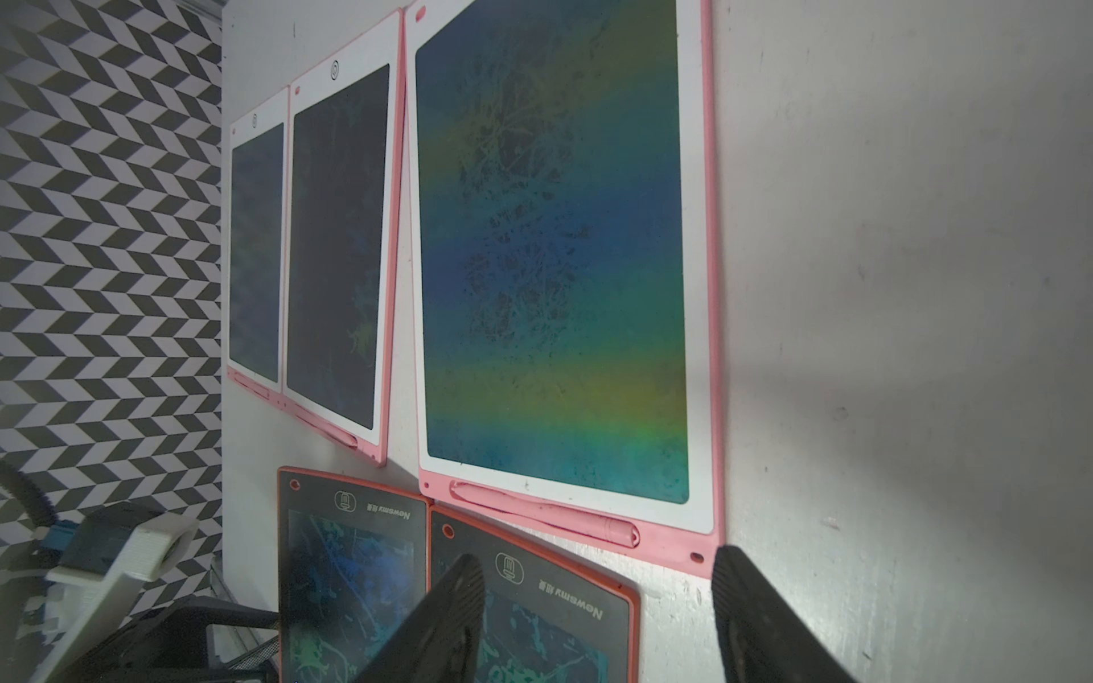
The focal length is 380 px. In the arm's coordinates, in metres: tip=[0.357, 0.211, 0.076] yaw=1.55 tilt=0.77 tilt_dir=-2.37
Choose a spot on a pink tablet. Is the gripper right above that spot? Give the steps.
Pink tablet: pixel (555, 266)
Spot straight below the gripper: (561, 567)
Offset right in the image ~ -0.047 m
Offset up in the image ~ 0.091 m
Image right, in the arm's axes = (cos(yaw), sin(yaw)) = (cos(1.55), sin(1.55)) = (0.021, 1.000)
Image up, in the arm's axes = (-sin(yaw), cos(yaw)) = (-1.000, 0.021)
Move = offset right * image right + offset up * image up = -0.047 * (0.021, 1.000) + 0.091 * (-1.000, 0.021) = (-0.092, -0.045) m
Goal = tip + move = (0.357, 0.211) + (-0.092, -0.045) = (0.265, 0.166) m
Distance to move = sqrt((-0.092)**2 + (-0.045)**2) = 0.102 m
Lined up (within 0.02 m)? 0.102 >= 0.02, so no
